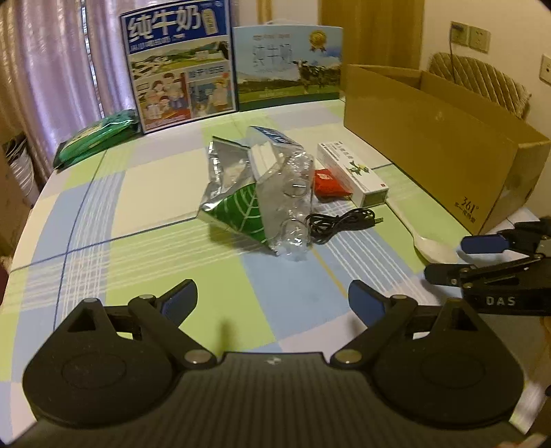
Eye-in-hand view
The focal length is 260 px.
3D distance between the spot at pixel [61, 165] and the spot at pixel [458, 92] = 847 mm
d_depth(the spot at pixel [124, 148], the spot at pixel [333, 194]) = 145 mm
the spot at pixel [110, 58] z-depth = 939 mm
depth of the spot at pixel [458, 92] = 365 mm
the spot at pixel [305, 64]–the spot at pixel [124, 148] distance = 442 mm
estimated depth of the spot at pixel [61, 165] = 414 mm
depth at the spot at pixel [305, 64] = 520 mm
range the spot at pixel [333, 194] to the spot at pixel [110, 58] = 1388 mm
